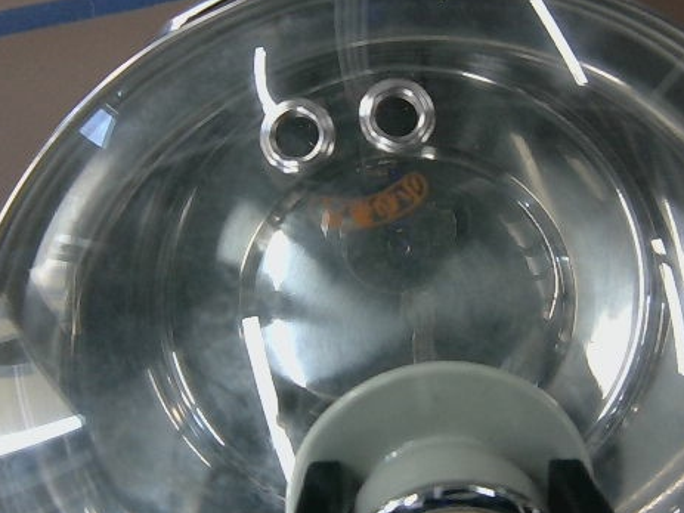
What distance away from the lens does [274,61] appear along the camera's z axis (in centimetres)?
18.3

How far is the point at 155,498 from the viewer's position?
0.219 m

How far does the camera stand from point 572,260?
22.9 centimetres

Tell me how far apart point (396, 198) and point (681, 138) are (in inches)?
3.43

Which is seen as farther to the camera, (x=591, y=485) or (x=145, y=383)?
(x=145, y=383)

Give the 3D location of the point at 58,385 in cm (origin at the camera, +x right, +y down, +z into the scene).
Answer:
(-8.0, 3.6, 20.1)

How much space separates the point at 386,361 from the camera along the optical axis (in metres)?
0.234

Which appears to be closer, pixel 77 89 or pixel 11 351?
pixel 11 351

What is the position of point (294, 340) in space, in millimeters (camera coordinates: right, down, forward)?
(-16, 29, 234)

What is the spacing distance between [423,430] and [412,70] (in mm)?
101

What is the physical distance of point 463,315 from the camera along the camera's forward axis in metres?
0.233

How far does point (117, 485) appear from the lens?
0.700 feet

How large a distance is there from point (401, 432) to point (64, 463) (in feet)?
0.353

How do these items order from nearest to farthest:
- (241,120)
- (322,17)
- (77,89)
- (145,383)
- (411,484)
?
1. (411,484)
2. (322,17)
3. (241,120)
4. (145,383)
5. (77,89)

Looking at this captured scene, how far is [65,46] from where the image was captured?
0.295 meters

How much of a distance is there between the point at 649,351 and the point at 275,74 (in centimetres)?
14.9

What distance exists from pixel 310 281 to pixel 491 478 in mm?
109

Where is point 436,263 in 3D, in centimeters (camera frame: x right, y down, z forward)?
(3.2, 0.2, 22.8)

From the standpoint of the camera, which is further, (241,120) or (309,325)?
(309,325)

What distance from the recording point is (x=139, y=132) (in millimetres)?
182

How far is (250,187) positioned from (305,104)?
3.3 centimetres

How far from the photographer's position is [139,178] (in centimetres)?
19.2

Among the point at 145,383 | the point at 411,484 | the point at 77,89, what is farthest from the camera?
the point at 77,89
